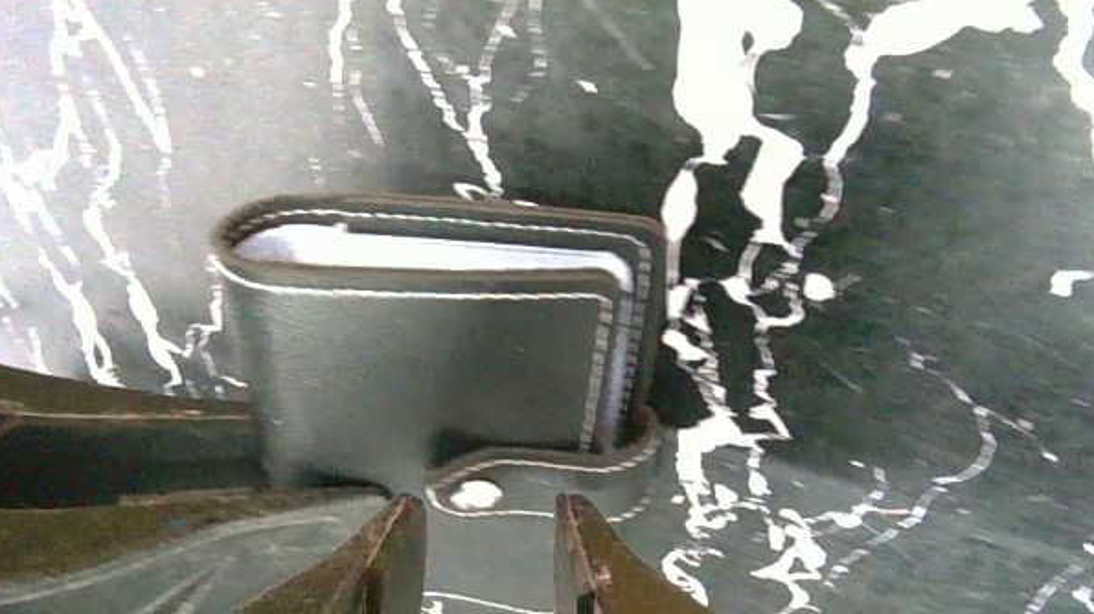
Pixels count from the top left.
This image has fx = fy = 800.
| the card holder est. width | 7 centimetres |
